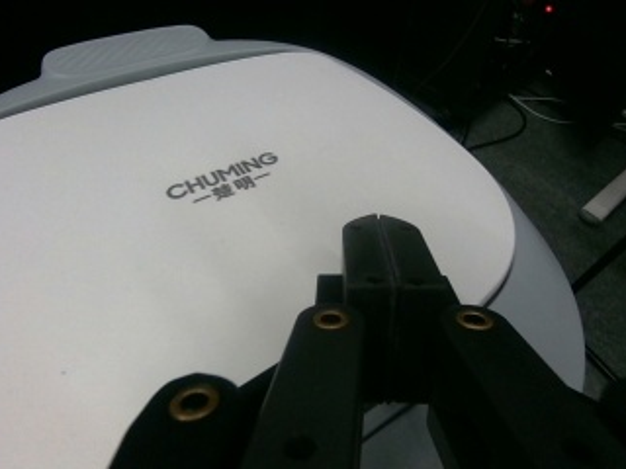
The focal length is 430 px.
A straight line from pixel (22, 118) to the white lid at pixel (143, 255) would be 7.8 cm long.
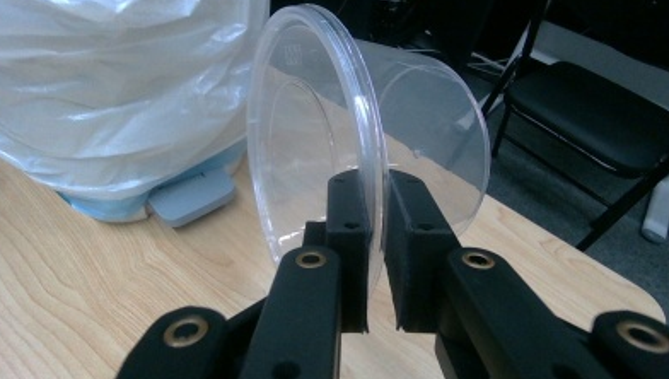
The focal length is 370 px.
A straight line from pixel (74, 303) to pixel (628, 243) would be 151.9 cm long.
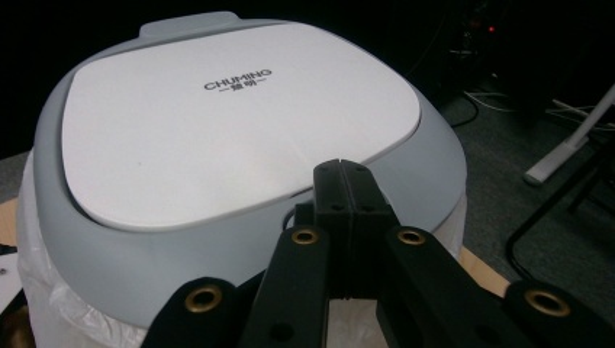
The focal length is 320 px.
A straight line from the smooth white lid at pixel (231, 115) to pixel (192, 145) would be 2.5 cm long.
